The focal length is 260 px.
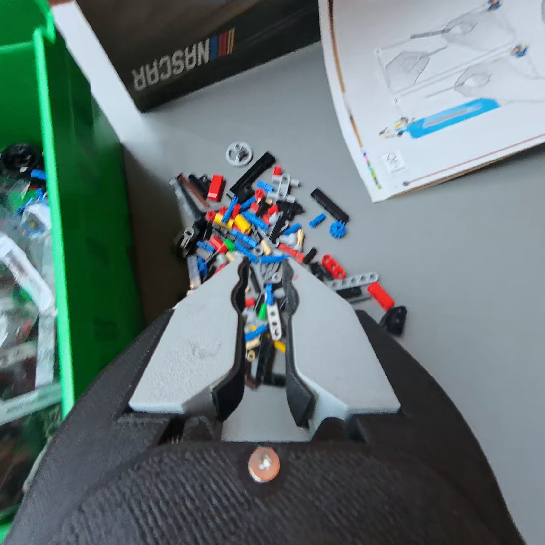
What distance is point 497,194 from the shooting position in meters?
0.236

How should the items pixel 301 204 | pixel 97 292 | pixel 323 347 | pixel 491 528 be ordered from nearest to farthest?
pixel 491 528
pixel 323 347
pixel 97 292
pixel 301 204

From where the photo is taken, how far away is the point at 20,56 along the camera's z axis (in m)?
0.169

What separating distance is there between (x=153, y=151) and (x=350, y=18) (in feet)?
0.702

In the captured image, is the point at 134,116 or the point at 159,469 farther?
the point at 134,116

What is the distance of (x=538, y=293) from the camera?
216 millimetres

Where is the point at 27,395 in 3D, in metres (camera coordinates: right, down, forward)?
(-0.124, 0.063, 0.125)

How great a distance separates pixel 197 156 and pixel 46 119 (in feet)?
0.412

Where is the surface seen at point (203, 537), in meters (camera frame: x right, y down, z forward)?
(-0.011, 0.042, 0.039)

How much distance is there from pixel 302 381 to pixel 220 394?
22 millimetres

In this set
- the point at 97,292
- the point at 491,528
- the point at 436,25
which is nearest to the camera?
the point at 491,528

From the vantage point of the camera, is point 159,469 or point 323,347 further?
point 323,347

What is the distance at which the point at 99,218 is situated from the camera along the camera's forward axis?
0.159 meters

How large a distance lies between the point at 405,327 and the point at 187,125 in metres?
0.263

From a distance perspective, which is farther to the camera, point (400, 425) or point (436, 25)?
point (436, 25)

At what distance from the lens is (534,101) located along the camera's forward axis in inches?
8.77

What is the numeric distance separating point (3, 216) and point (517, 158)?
0.415 metres

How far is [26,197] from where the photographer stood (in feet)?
0.717

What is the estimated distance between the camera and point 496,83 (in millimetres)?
232

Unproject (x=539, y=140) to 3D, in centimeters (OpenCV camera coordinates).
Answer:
(21.0, -10.3, 21.4)

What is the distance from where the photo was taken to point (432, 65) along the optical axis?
24.6 cm

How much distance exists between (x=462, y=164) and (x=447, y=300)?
11.3 cm

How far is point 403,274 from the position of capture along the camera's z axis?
0.218 meters
